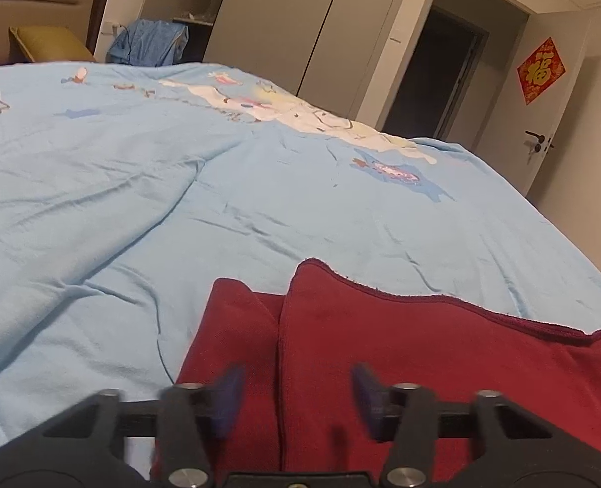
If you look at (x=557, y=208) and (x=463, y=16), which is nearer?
(x=557, y=208)

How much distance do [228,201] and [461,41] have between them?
478.4cm

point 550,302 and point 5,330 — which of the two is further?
point 550,302

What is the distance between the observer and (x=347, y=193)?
59.7 centimetres

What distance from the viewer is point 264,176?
54.1 centimetres

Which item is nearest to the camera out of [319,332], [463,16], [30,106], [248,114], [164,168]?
[319,332]

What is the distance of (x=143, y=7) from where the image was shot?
7.908ft

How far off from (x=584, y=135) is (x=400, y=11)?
5.622 ft

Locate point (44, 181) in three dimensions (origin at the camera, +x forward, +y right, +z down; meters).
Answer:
(0.306, -0.257, -0.071)

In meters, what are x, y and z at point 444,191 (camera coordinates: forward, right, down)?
(0.863, 0.353, -0.136)

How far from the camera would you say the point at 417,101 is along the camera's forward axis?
4.293 metres

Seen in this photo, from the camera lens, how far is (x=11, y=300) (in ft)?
0.526

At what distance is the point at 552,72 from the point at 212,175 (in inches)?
102.05

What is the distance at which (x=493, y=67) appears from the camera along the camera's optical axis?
11.622ft

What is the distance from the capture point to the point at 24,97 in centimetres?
54.3

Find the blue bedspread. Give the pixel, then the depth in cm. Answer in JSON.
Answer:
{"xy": [69, 217], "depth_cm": 26.2}

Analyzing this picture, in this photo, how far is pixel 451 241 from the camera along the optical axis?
55.5 cm

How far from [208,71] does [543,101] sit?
2.099 metres
